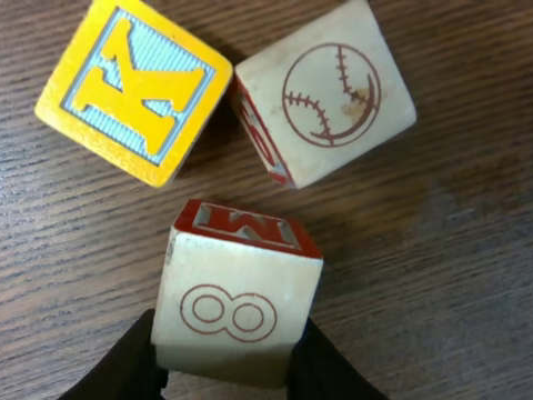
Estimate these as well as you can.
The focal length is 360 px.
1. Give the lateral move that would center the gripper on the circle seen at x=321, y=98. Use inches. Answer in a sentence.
Measured sideways from the fingers, the position of the circle seen at x=321, y=98 is 0.8 inches to the right.
